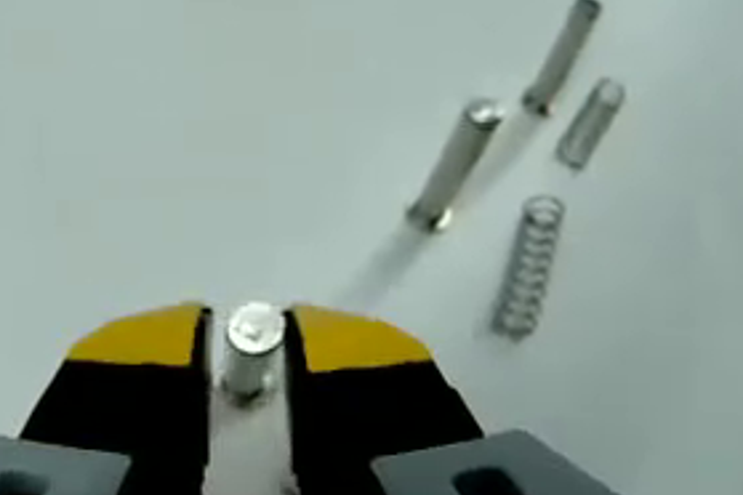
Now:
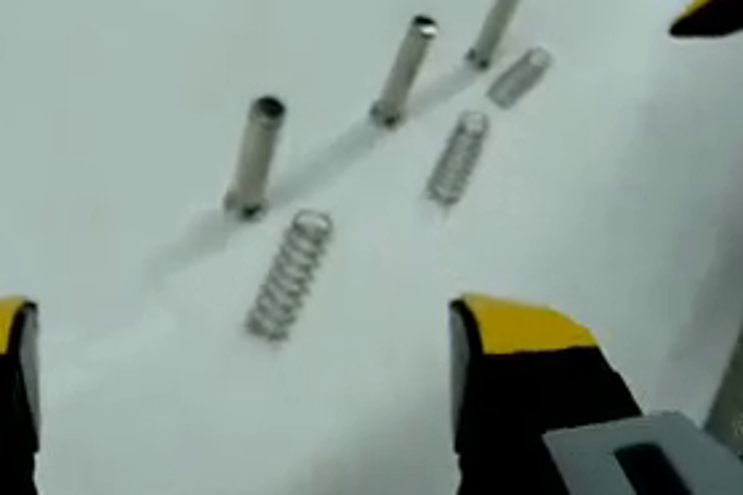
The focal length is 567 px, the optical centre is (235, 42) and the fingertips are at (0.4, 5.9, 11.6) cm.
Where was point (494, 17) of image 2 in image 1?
[558, 52]
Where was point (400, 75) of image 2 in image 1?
[450, 170]
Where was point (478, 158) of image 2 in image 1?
[553, 262]
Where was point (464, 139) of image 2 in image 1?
[533, 235]
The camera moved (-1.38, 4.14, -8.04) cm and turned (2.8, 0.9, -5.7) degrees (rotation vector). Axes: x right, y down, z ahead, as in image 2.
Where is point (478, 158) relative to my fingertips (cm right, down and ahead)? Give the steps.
In image 1: (553, 262)
Lens distortion: too large to triangulate
Depth ≈ 24.6 cm
Right of the camera ≈ 11.4 cm
Down from the camera ≈ 5.5 cm
Offset = (right, down, depth) − fingertips = (11.4, 5.5, 24.6) − (0.4, 5.9, 11.6) = (11.0, -0.4, 13.0) cm
Would the fingertips close on that exact spot? no
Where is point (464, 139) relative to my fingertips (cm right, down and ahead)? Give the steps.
In image 1: (533, 235)
Lens distortion: too large to triangulate
Depth ≈ 24.7 cm
Right of the camera ≈ 10.7 cm
Down from the camera ≈ 4.6 cm
Offset = (right, down, depth) − fingertips = (10.7, 4.6, 24.7) − (0.4, 5.9, 11.6) = (10.3, -1.3, 13.1) cm
Would the fingertips close on that exact spot? no
